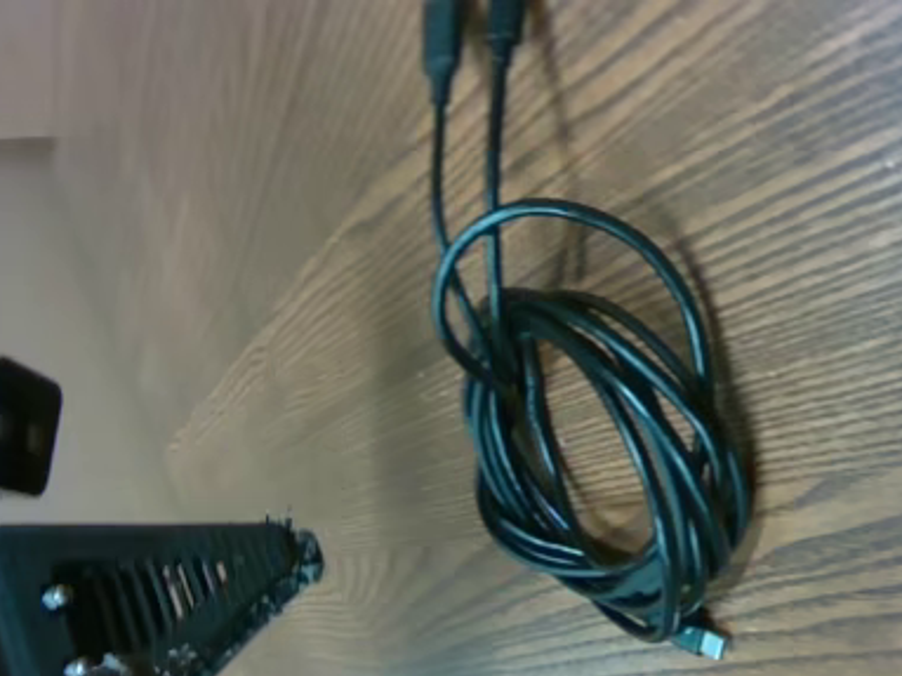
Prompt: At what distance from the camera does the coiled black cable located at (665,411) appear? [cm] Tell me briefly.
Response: The camera is 23.2 cm from the coiled black cable located at (665,411).

